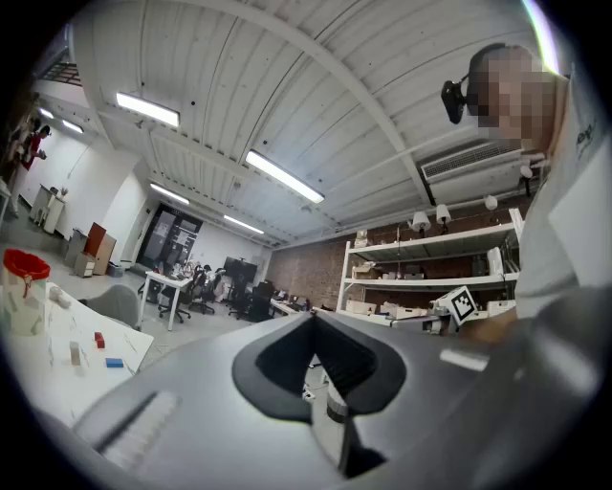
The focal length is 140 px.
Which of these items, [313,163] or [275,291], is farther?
[275,291]

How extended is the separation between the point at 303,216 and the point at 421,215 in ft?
8.652

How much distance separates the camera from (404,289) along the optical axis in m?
1.818

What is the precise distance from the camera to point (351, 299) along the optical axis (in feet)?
7.954

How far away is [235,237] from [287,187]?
147.56 inches

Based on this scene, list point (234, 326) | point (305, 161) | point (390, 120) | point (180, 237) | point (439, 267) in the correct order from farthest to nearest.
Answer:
point (180, 237) → point (234, 326) → point (305, 161) → point (439, 267) → point (390, 120)

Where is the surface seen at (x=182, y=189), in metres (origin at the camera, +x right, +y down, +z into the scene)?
(-3.558, -1.466, 3.127)

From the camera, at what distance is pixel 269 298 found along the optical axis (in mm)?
3335

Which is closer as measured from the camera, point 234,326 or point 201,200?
point 234,326

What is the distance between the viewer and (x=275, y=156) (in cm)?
198.3

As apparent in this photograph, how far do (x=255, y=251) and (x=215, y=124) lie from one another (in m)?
4.813

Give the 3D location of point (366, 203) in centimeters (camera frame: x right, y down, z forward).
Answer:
(107.0, -74.1, 258.5)

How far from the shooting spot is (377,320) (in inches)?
52.22

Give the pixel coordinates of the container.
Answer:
(22, 288)

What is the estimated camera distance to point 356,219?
3.209 metres

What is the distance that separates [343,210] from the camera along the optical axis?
9.745 feet

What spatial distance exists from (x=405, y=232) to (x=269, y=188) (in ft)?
8.242

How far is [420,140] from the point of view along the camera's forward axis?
120.4 centimetres
